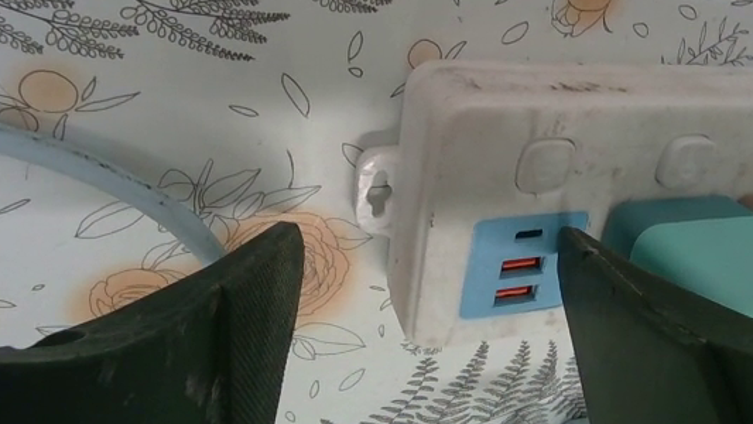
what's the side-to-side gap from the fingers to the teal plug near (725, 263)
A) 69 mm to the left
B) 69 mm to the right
B)
